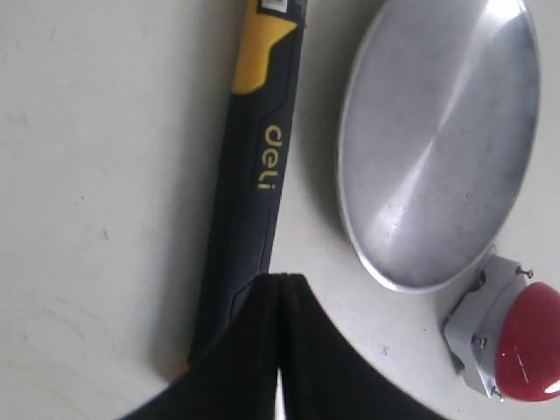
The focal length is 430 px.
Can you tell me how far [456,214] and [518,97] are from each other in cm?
9.4

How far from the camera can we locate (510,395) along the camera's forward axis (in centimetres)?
31.5

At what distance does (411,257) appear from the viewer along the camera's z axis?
0.27 metres

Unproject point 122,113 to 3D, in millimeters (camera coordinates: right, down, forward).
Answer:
(-57, -28, 159)

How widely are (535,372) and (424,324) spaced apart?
0.08 metres

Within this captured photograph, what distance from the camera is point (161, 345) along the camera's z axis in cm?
18.9

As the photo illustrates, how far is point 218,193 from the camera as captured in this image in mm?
181

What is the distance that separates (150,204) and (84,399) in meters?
0.08

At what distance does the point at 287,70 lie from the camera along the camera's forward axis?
174 mm

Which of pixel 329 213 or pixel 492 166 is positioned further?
pixel 492 166

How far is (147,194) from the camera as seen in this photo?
6.74 inches

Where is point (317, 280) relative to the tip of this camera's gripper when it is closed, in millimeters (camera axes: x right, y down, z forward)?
(20, 18, 118)

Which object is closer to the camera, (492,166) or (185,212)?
(185,212)

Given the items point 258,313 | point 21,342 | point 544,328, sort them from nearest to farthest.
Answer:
point 258,313 < point 21,342 < point 544,328

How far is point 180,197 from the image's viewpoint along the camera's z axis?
0.589 ft

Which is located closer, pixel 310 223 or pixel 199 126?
pixel 199 126

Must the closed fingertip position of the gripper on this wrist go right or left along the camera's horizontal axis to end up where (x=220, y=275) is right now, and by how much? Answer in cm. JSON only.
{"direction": "left", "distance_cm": 2.6}

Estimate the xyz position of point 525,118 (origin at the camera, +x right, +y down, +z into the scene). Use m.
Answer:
(0.177, -0.052, 0.313)

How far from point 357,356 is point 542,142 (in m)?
0.36

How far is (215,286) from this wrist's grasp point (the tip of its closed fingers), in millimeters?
68

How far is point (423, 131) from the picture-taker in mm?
264

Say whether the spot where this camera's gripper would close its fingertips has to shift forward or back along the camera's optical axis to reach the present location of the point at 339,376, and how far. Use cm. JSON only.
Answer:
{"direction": "back", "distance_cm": 5.0}

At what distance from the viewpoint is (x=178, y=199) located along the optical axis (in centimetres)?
17.9

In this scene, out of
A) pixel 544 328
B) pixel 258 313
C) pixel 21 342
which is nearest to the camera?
pixel 258 313

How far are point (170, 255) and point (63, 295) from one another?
0.04 m

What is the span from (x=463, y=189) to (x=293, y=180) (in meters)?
0.15

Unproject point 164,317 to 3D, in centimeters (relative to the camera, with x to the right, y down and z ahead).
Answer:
(-4.9, 5.5, 18.7)
